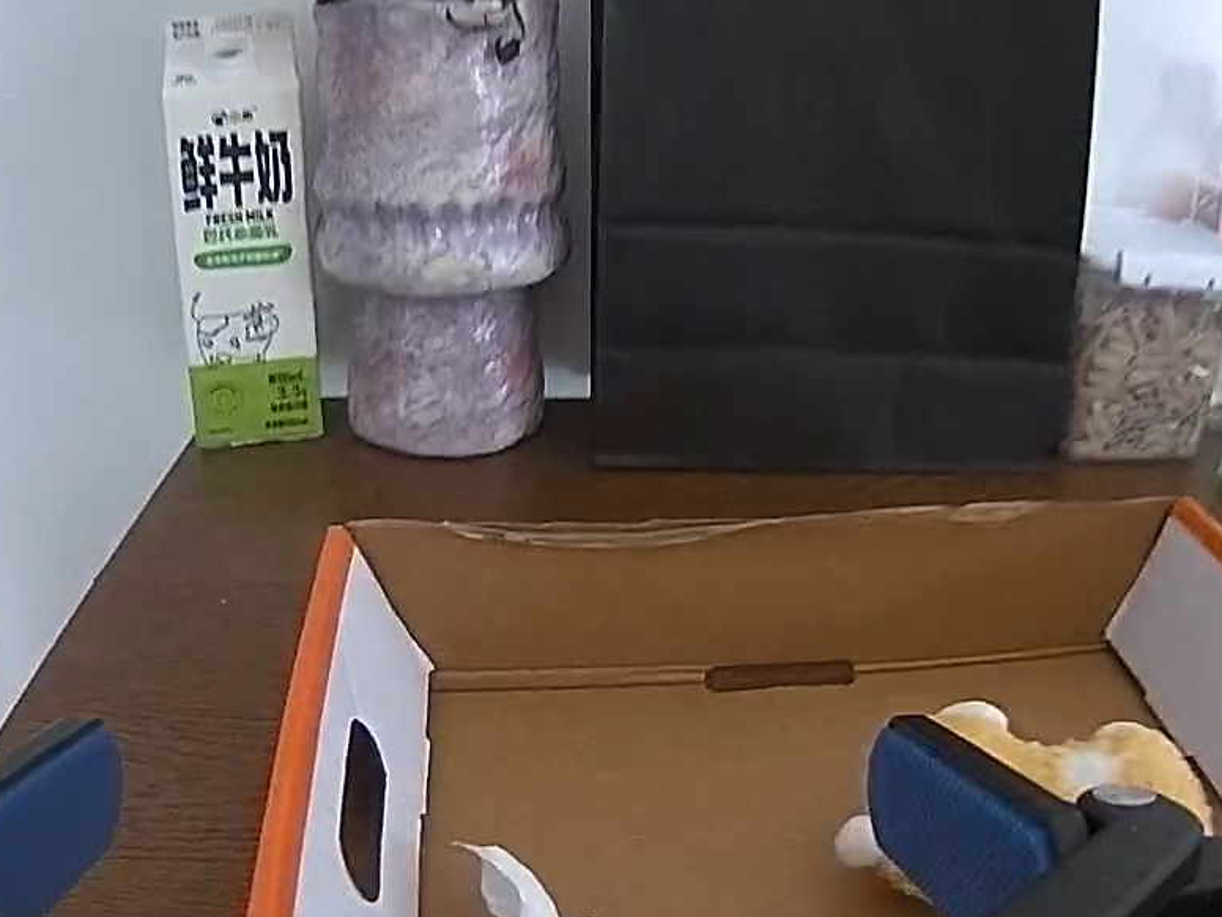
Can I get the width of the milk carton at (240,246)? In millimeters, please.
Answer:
69
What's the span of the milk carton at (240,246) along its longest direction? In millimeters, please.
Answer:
232
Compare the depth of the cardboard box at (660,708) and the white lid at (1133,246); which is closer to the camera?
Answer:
cardboard box
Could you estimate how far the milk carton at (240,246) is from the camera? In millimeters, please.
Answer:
605
